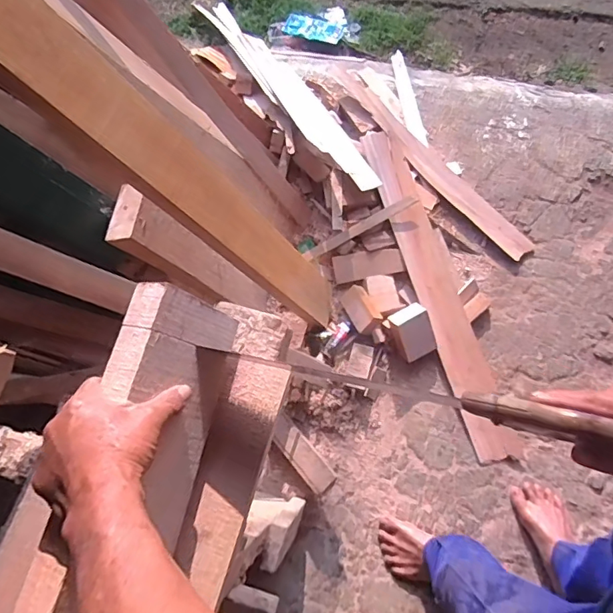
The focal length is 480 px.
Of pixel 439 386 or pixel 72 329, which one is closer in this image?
pixel 72 329

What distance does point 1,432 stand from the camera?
0.774m

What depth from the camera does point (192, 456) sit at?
0.550 metres

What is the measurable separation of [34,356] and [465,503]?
3.201ft

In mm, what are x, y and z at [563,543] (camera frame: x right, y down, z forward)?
(552, 491, 1068)

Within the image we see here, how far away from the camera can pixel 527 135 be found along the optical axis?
1.422m

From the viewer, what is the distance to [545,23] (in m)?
1.642

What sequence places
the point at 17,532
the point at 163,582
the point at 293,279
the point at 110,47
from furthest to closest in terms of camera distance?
the point at 293,279 > the point at 110,47 > the point at 17,532 > the point at 163,582

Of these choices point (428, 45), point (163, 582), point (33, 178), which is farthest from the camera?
point (428, 45)

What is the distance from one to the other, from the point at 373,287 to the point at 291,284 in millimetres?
269

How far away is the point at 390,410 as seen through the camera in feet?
4.154

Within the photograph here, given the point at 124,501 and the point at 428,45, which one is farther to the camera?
the point at 428,45

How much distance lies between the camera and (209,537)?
1.838 feet

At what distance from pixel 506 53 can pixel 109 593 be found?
1931mm

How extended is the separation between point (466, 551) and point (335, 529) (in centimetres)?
35.2

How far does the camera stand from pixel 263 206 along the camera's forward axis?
1.262m

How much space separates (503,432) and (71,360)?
98.1 cm

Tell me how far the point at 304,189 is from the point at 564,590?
1.115 metres

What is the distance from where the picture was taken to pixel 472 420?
1.238m

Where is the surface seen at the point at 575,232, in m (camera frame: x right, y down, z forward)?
(0.798, -0.223, 1.338)

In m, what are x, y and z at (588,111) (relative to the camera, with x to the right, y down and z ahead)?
(0.929, -0.642, 1.418)

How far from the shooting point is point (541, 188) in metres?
1.372

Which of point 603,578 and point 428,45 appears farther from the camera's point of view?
point 428,45
